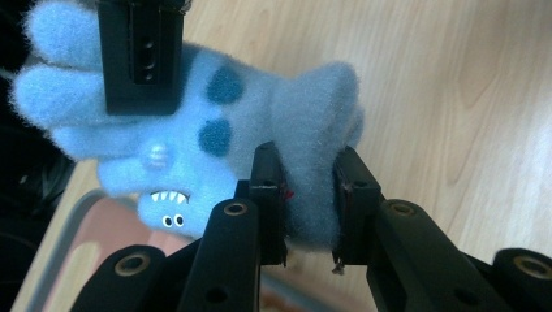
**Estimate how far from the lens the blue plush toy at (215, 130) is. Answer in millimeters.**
It's roughly 101 mm from the lens.

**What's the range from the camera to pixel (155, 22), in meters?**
About 0.096 m from the camera.

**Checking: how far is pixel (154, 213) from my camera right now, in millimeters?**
Pixel (154, 213) sits about 119 mm away.

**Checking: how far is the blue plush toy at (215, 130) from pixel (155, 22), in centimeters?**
That's roughly 4.2 cm.

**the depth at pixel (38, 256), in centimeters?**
It's about 39.9 cm away.

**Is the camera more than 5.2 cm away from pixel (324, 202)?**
Yes

